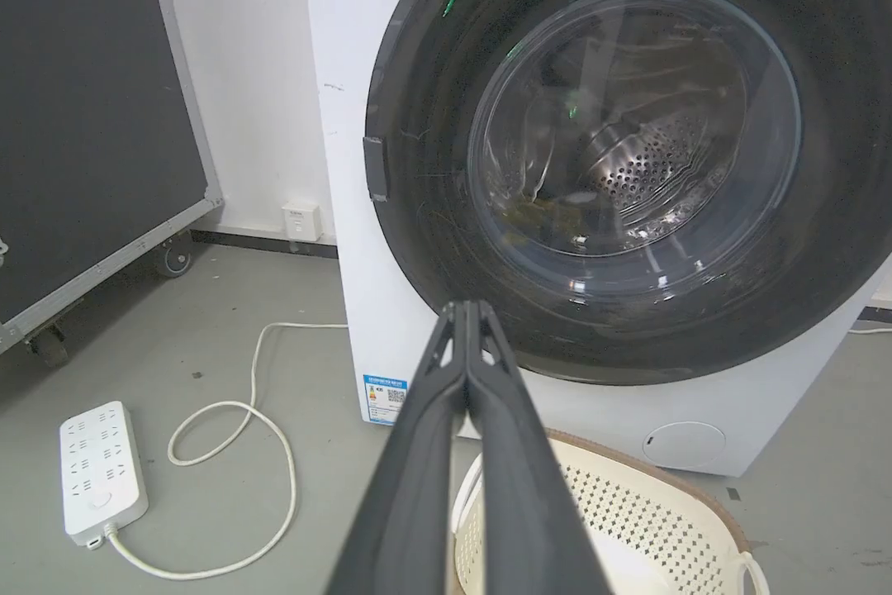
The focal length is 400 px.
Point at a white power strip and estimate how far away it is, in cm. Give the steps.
Location: (106, 498)
Edges: (62, 484), (139, 467)
Size in the image = √((139 - 62)² + (484 - 467)²) = 79 px
Actual size ≈ 11.0 cm
Distance from the camera = focal length × actual size / size in the image = 400 × 11.0 / 79 = 55.7 cm
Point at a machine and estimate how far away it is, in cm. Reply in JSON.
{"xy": [645, 170], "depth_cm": 42.7}
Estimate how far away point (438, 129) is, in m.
0.39
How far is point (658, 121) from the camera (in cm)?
39.6
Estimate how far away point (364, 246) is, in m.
0.49
